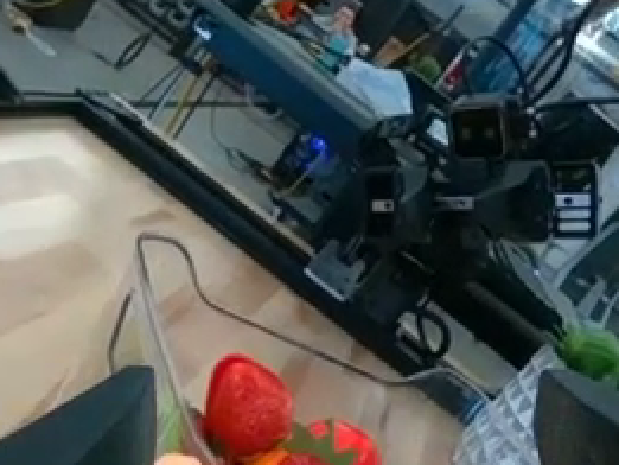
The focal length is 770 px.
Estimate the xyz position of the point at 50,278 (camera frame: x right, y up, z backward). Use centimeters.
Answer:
(-12.8, -2.3, -37.5)

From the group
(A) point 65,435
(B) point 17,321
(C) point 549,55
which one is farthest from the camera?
(C) point 549,55

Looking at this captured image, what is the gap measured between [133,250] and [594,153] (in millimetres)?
327

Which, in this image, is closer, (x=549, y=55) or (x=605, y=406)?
(x=605, y=406)

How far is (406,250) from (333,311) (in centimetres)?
12.2

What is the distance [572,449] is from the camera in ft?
0.313

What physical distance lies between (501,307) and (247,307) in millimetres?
332

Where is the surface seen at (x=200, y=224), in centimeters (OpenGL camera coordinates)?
(-7.7, 0.5, -53.9)

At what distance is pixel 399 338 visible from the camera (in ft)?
1.912

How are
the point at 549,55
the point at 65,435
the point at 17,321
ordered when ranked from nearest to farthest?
the point at 65,435, the point at 17,321, the point at 549,55

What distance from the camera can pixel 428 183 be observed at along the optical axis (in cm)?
61.8

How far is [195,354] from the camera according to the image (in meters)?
0.399

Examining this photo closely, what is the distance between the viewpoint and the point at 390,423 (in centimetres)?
48.2

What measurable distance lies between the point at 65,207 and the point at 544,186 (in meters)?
0.338

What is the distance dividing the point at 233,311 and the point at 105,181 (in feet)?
0.405

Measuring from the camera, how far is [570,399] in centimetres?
9.6

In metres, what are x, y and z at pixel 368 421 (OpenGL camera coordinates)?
(0.036, -0.115, -0.465)

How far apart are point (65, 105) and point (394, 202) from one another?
261 millimetres

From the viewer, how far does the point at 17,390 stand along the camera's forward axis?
300 millimetres

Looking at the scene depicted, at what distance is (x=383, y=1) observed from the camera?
9.955 feet

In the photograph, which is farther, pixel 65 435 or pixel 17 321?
pixel 17 321

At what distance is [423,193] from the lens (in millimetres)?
618
